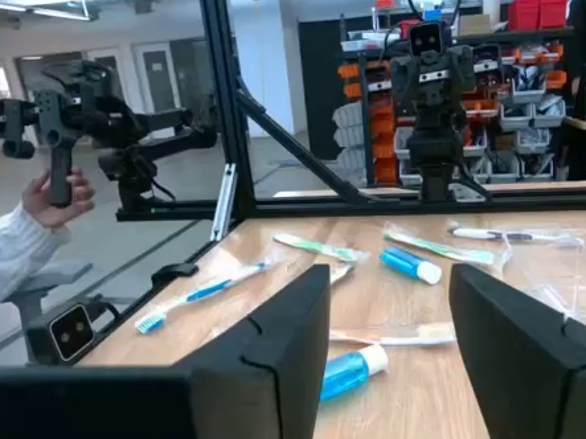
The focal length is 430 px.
Is the gripper going to be short of the blue toothpaste tube located at [394, 257] even after moving 73 cm in the direction it points? Answer: no
does the toothbrush located at [151, 323] fall within 30 cm of gripper tips Answer: no
What lateral offset separates the blue toothpaste tube located at [394, 257] from the gripper's fingertips (cm)? Answer: 4.8 cm right
